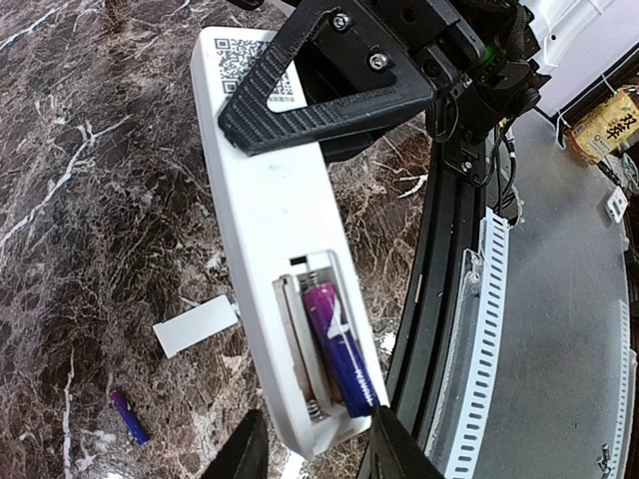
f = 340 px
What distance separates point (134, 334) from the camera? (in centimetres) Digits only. 22.5
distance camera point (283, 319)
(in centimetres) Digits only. 9.8
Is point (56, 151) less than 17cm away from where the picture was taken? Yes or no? No
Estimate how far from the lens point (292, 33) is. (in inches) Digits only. 4.1
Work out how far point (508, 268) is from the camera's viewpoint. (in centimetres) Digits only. 35.5
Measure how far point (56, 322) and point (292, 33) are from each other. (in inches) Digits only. 10.0
